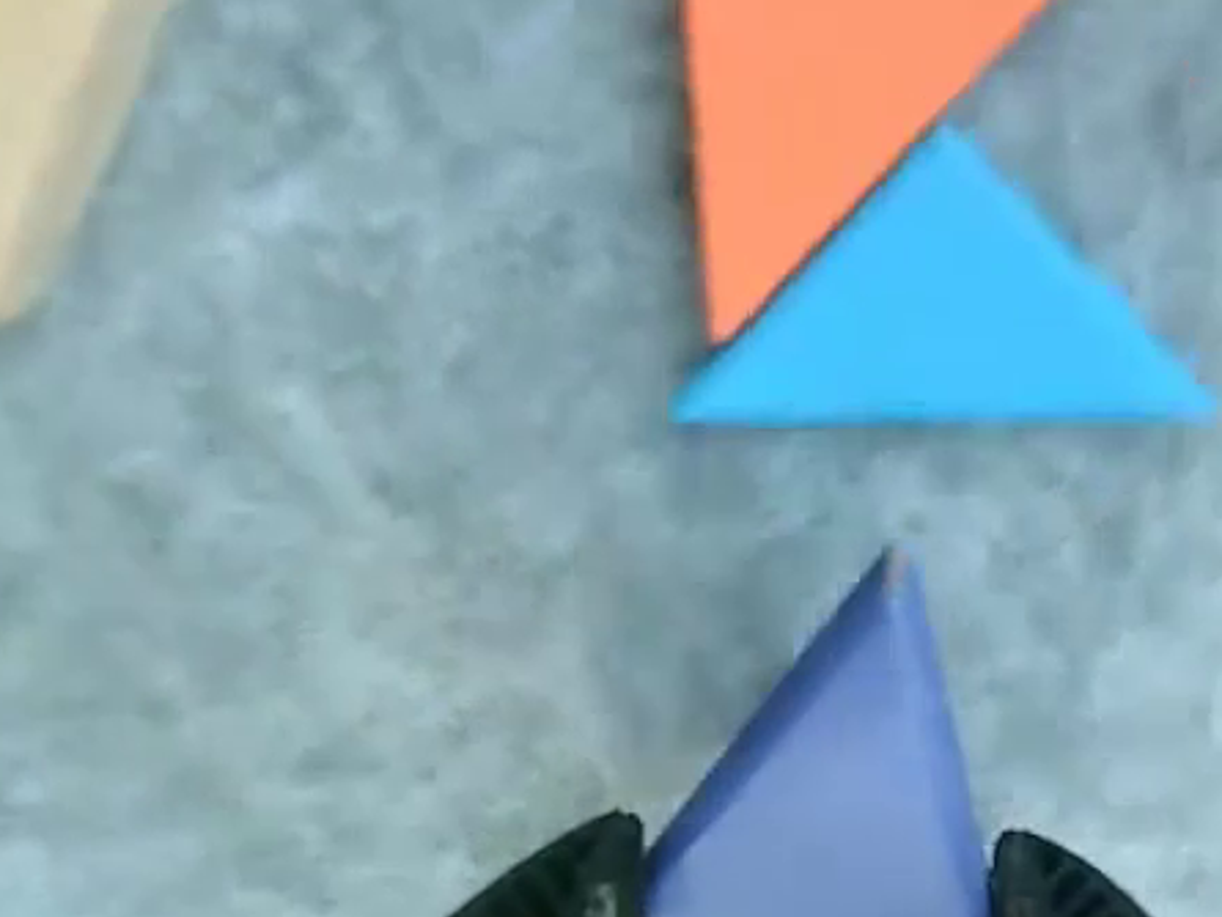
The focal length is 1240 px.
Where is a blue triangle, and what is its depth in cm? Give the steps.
Pixel: (943, 311)
Opposite edges: (938, 130), (943, 421)
Size in pixels = sqrt((943 - 938)^2 + (421 - 130)^2) = 291 px
True size: about 2.4 cm
Distance from the camera = focal length * true size / size in pixels = 1240 * 2.4 / 291 = 10.2 cm
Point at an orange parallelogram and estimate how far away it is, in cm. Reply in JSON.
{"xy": [825, 70], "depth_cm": 9.8}
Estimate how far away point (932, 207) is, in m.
0.10
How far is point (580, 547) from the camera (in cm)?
12.9
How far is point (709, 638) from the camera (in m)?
0.13
